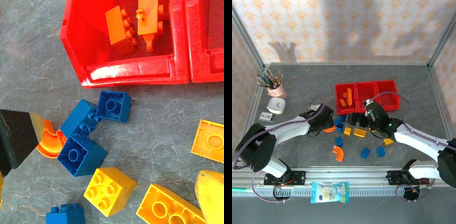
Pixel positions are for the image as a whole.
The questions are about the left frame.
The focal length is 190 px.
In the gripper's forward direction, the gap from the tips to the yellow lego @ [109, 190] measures 2 in.
